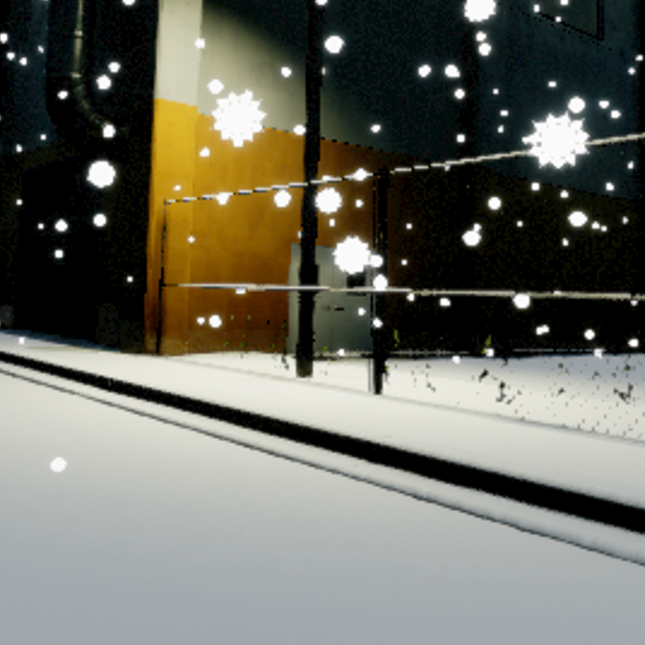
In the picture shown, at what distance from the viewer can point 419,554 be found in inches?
195

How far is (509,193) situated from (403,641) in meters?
20.7

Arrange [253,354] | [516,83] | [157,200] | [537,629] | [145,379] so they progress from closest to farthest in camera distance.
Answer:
[537,629] → [145,379] → [157,200] → [253,354] → [516,83]

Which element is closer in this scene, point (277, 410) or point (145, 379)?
point (277, 410)

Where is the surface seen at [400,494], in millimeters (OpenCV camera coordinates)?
(560, 1298, 6358)

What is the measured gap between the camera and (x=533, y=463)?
21.7 ft

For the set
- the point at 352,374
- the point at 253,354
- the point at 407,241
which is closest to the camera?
the point at 352,374

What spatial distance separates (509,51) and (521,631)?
21.6 meters

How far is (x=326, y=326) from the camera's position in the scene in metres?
18.5

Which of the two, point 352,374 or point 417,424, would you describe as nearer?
point 417,424

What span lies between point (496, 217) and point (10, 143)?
14.3 metres

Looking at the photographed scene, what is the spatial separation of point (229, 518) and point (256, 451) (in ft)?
7.66

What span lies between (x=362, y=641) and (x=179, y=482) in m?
2.87

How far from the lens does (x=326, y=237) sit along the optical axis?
1819cm

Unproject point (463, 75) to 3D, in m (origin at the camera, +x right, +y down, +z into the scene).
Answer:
(3.78, -6.91, 21.36)

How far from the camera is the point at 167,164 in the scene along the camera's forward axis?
14.5m

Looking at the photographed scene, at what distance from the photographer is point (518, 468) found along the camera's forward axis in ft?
20.4

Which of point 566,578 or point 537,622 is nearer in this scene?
point 537,622

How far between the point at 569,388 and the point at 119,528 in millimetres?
10926

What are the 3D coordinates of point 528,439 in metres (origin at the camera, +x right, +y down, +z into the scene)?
(1.88, 1.04, 7.80)

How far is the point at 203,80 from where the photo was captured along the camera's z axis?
612 inches

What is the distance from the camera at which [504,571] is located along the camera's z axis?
4769 mm

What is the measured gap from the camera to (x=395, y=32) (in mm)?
19521
